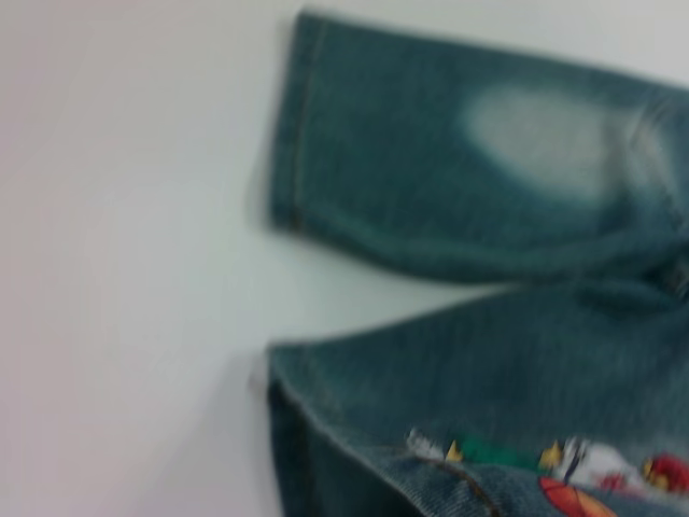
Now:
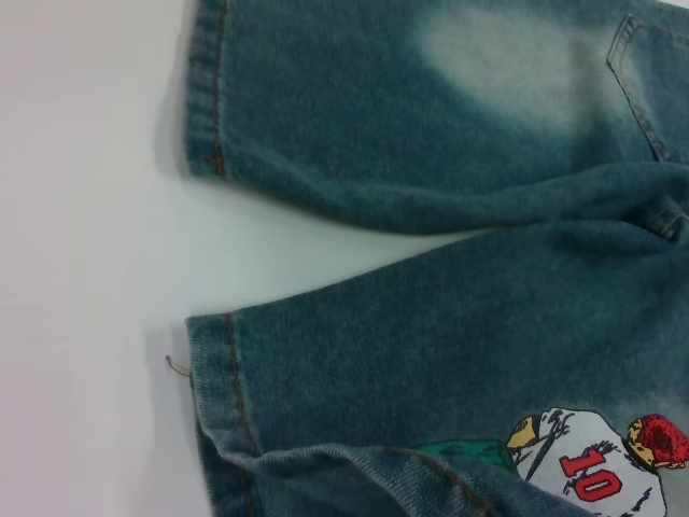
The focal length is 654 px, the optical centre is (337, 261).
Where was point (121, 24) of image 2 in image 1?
[220, 109]
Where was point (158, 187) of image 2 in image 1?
[245, 240]
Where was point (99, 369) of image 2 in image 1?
[194, 383]
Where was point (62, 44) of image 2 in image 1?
[175, 125]
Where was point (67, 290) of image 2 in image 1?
[172, 319]
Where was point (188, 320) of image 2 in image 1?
[267, 344]
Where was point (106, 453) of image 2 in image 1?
[197, 450]
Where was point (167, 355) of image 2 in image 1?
[247, 377]
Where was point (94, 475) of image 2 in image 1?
[188, 467]
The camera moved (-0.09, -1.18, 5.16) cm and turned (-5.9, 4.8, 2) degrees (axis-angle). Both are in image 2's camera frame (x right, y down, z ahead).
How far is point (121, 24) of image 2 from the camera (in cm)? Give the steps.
Match in image 1: (220, 109)
Lens distortion: small
Corrected for the turn = (220, 109) rotated by (5.9, -4.8, -2) degrees = (151, 38)
Shift in x = 151 − 121 = 30 px
Pixels from centre = 151 − 337 = -186 px
Depth = (focal length × move right − pixels from centre × move ahead) / shift = (654 × (-0.09) − (-186) × 5.16) / 30 = (-58.86 − (-959.76)) / 30 = 900.9 / 30 = 30.0 cm
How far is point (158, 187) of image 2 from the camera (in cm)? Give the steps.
Match in image 1: (245, 240)
Lens distortion: small
Corrected for the turn = (245, 240) rotated by (5.9, -4.8, -2) degrees = (185, 176)
Shift in x = 185 − 158 = 27 px
Pixels from centre = 185 − 337 = -152 px
Depth = (focal length × move right − pixels from centre × move ahead) / shift = (654 × (-0.09) − (-152) × 5.16) / 27 = (-58.86 − (-784.32)) / 27 = 725.46 / 27 = 26.9 cm
